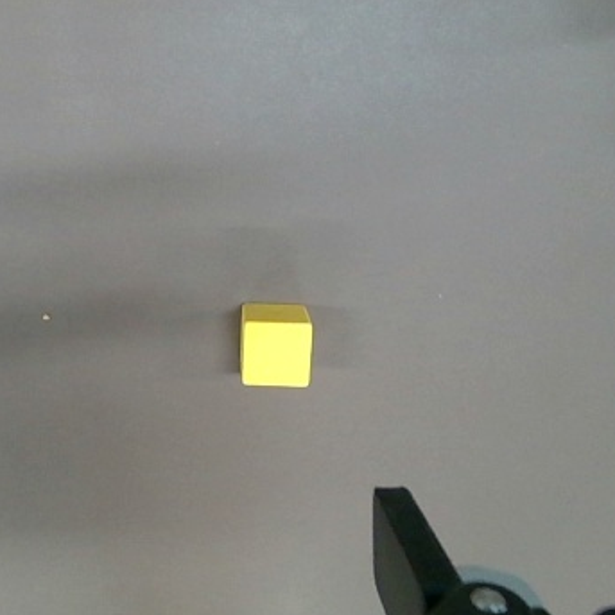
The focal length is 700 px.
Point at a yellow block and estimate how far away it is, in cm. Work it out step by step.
Location: (277, 329)
Edge pixels: (276, 305), (276, 386)
Size in the image = 386 − 305 = 81 px
Real size ≈ 6.1 cm
Distance from the camera = focal length × real size / size in the image = 700 × 6.1 / 81 = 52.7 cm
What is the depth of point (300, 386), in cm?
56.3
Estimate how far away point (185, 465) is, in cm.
58.0
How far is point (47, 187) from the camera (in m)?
0.532
